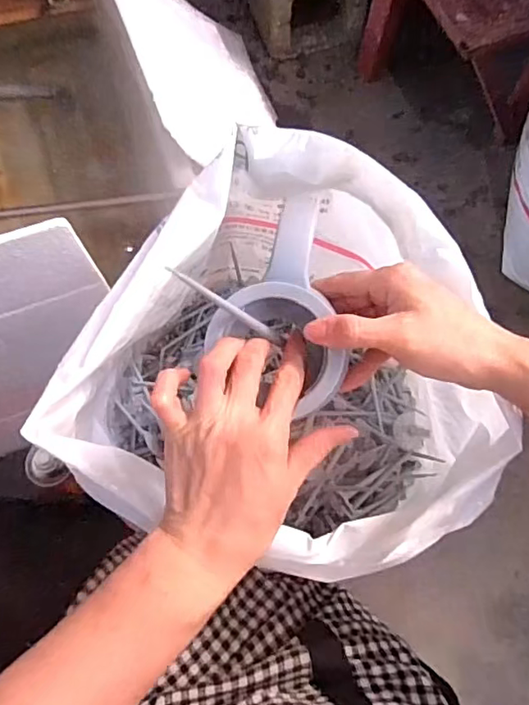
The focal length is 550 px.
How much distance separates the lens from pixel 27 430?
39.0cm

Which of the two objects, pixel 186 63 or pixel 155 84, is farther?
pixel 186 63

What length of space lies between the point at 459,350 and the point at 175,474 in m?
0.18

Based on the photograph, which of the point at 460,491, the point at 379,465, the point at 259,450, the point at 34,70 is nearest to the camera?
the point at 259,450

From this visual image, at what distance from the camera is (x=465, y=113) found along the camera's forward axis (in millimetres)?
1025

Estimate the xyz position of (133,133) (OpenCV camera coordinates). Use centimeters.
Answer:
(-24.4, -41.0, 100.0)

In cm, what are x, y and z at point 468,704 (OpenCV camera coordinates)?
(29.3, 50.3, 84.2)

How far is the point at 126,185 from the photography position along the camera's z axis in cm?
95.6

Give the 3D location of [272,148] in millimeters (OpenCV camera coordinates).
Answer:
(7, -180, 477)

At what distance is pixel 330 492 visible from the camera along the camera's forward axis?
554 mm

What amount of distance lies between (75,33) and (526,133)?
83.4cm

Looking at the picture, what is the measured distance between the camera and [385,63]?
1.07m

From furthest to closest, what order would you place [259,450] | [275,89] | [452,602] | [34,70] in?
[275,89] → [34,70] → [452,602] → [259,450]

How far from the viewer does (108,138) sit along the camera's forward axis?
1005 millimetres

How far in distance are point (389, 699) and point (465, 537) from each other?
0.50 metres

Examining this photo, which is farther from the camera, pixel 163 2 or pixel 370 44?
pixel 370 44

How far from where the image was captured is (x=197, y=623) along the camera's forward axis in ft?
1.01

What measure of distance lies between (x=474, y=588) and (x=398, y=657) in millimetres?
481

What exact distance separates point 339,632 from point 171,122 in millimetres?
659

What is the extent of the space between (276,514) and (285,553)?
0.07 m

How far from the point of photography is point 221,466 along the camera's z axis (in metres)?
0.32

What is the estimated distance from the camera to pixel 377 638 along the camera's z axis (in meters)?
0.47
